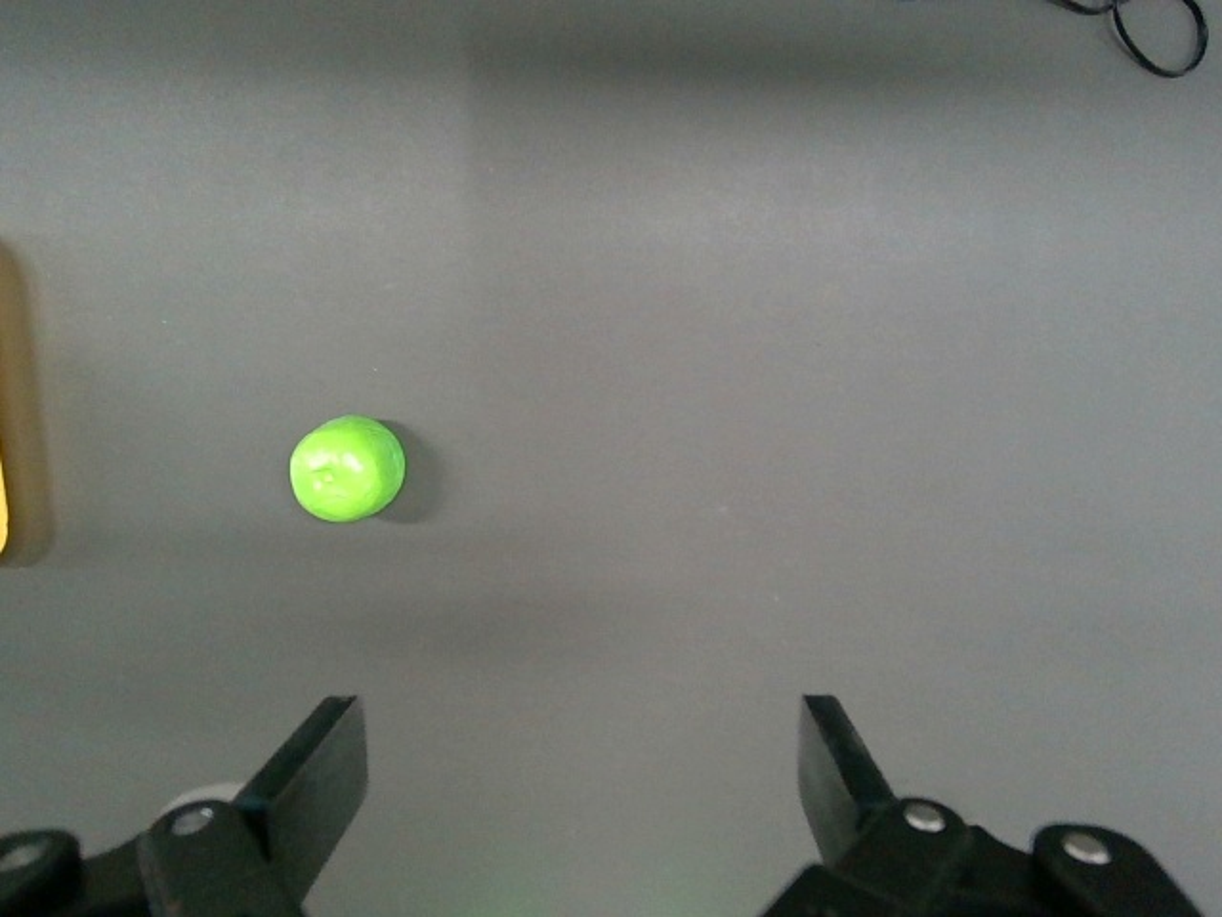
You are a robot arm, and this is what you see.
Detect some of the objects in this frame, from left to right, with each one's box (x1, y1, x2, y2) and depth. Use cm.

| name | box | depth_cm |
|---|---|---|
| white round object | [158, 781, 242, 818] | 63.6 |
| green apple | [290, 415, 407, 522] | 51.6 |

